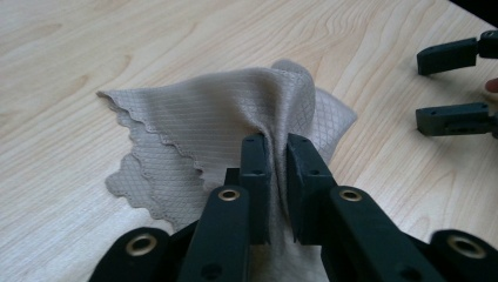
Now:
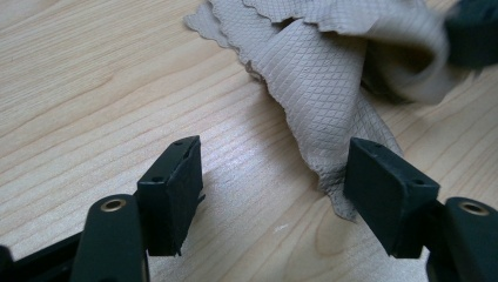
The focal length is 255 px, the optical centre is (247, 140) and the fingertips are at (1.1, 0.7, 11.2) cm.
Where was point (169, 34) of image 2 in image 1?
[92, 202]
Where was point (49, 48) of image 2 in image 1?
out of view
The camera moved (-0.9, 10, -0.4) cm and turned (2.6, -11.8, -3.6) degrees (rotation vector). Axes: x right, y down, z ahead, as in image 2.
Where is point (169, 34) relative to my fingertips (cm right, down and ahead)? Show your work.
Same point in image 1: (92, 202)
Lens distortion: small
With the camera's turn undone = (92, 202) rotated by (-2.6, 11.8, 3.6) degrees = (152, 200)
Parallax in y = 200 − 34 = 166 px
Pixels from centre = 200 − 140 = 60 px
Depth = (focal length × move down − pixels from centre × move ahead) ÷ parallax = (255 × 10 − 60 × (-0.4)) ÷ 166 = (2550 − (-24)) ÷ 166 = 2574 ÷ 166 = 15.5 cm
Right of the camera = (x − centre x) × depth ÷ focal length = (169 − 247) × 15.5 ÷ 255 = -4.7 cm
Down from the camera = (y − centre y) × depth ÷ focal length = (34 − 140) × 15.5 ÷ 255 = -6.4 cm
Offset = (right, down, depth) − fingertips = (-4.7, -6.4, 15.5) − (1.1, 0.7, 11.2) = (-5.8, -7.1, 4.3) cm
Between the fingers? no
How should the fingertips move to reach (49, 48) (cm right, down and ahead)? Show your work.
Same point in image 1: out of view, so can't triangulate
Depth ≈ 14.8 cm
Right of the camera = (x − centre x) × depth ÷ focal length = (49 − 247) × 14.8 ÷ 255 = -11.5 cm
Down from the camera = (y − centre y) × depth ÷ focal length = (48 − 140) × 14.8 ÷ 255 = -5.3 cm
Offset = (right, down, depth) − fingertips = (-11.5, -5.3, 14.8) − (1.1, 0.7, 11.2) = (-12.6, -6.0, 3.6) cm
Between the fingers? no
